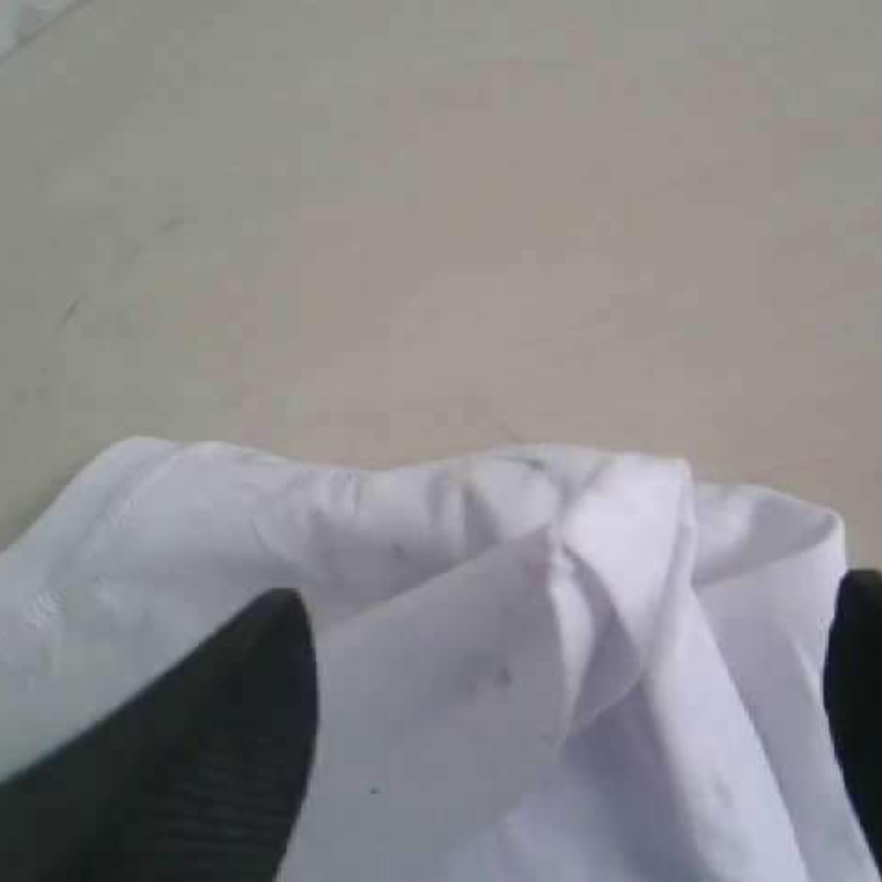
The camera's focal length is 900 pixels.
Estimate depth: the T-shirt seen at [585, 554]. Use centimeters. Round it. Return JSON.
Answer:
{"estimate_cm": 16}
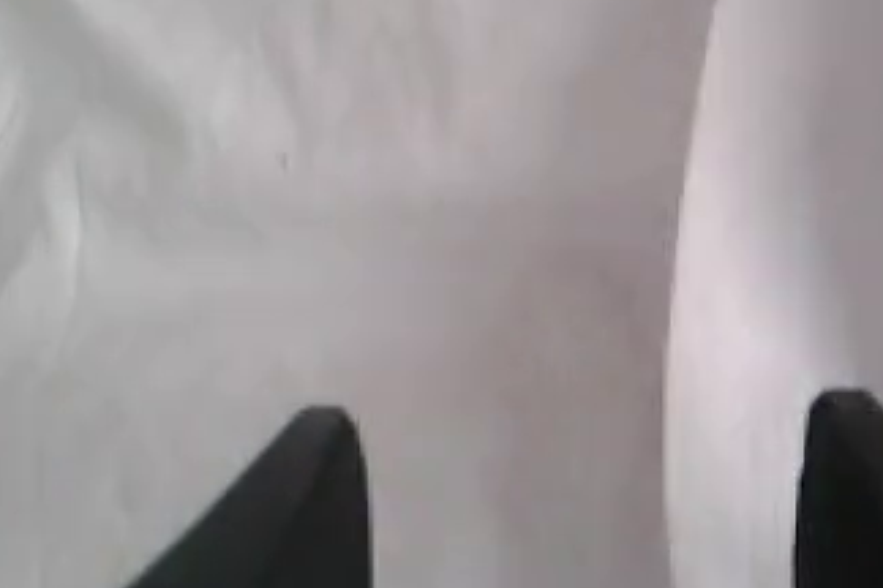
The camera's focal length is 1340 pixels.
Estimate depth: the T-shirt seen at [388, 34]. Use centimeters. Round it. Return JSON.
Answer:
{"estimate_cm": 28}
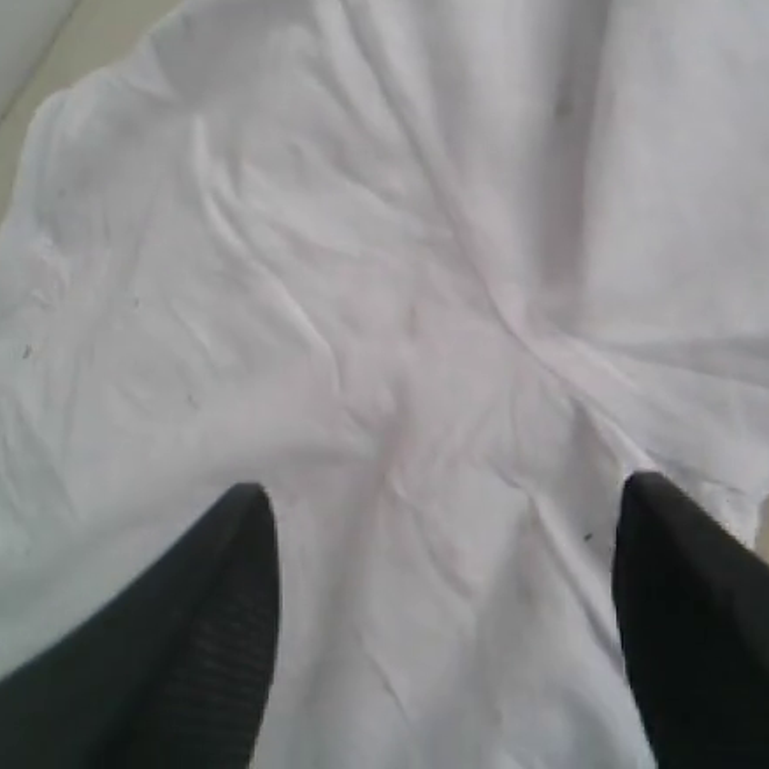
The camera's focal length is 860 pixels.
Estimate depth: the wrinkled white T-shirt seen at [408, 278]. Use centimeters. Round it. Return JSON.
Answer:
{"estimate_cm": 25}
